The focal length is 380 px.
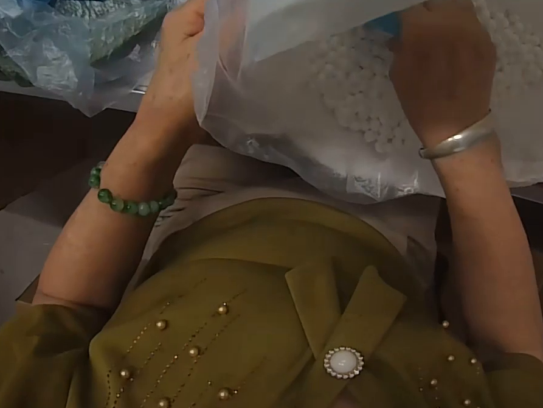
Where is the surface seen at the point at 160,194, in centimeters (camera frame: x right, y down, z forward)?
(-8.3, -0.7, 27.3)

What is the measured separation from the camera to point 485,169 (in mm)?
212

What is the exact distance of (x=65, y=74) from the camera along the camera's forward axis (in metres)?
0.238

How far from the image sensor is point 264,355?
0.191 m

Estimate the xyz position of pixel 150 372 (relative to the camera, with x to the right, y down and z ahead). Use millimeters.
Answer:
(-65, 90, 178)

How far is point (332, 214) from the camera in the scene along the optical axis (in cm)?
34.7

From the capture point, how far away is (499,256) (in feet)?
0.753

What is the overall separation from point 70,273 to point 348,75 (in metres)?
0.278

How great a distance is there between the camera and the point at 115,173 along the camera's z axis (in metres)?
0.239

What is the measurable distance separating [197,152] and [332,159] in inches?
6.99

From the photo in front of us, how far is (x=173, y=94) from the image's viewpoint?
0.685 feet

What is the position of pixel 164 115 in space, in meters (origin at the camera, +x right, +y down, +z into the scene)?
(-0.065, -0.052, 0.214)

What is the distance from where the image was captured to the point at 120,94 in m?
0.277

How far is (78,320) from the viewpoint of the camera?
0.788 feet
